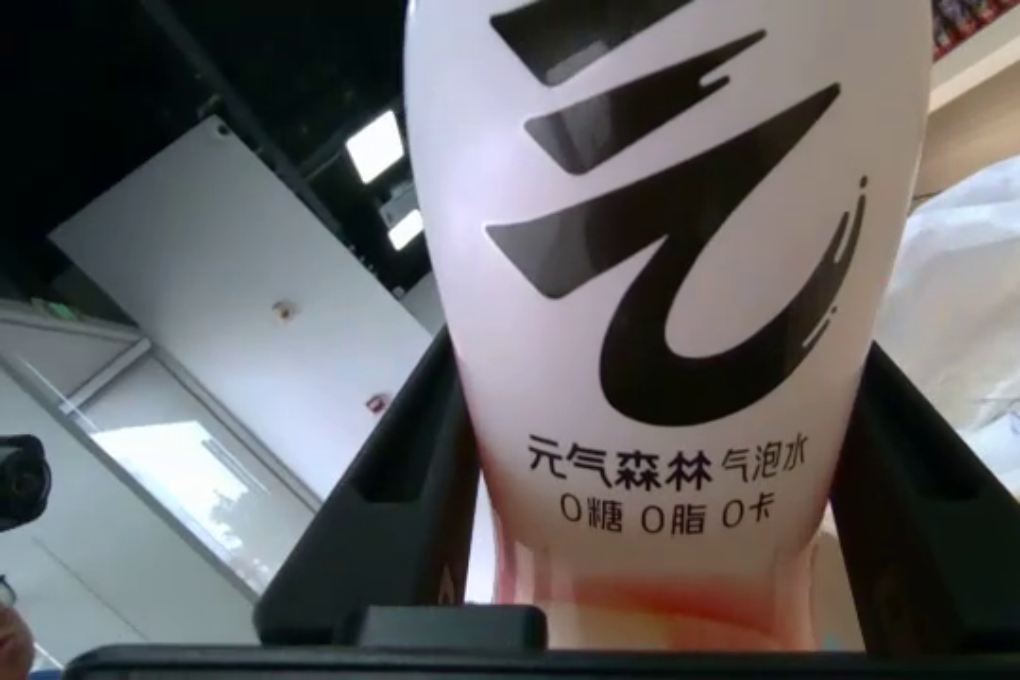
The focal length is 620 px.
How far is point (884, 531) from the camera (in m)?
0.083
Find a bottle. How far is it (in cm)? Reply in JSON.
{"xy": [665, 142], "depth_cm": 5.9}
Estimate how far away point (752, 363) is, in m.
0.071
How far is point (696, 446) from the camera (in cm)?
7.6
